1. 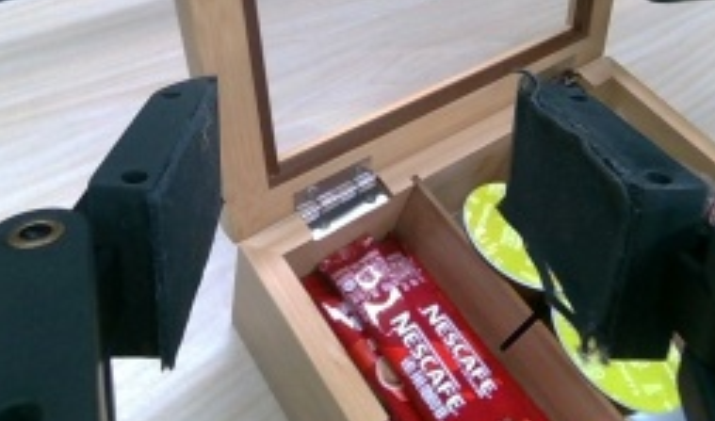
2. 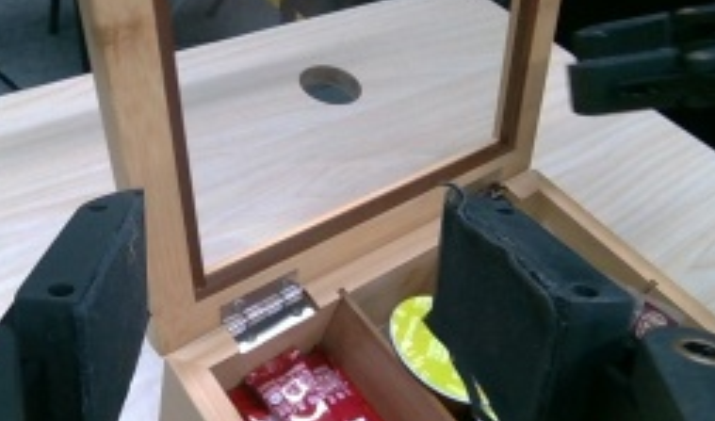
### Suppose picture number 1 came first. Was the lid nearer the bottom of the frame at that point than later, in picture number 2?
no

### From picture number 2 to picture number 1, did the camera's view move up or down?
down

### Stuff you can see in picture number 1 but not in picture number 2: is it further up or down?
down

